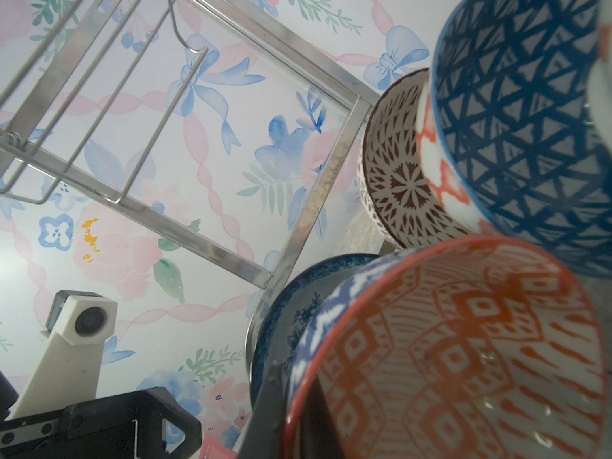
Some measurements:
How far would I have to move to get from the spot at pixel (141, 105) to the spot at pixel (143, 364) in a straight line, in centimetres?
It comes to 46.0 cm.
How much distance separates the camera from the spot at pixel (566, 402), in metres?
I'd say 0.105 m.
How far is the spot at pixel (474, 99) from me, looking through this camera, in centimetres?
I'd estimate 14.9 cm.
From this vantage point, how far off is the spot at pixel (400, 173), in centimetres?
Approximately 20.4 cm.
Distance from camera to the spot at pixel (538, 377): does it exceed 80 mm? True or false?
true
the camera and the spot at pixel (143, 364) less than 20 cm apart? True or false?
false
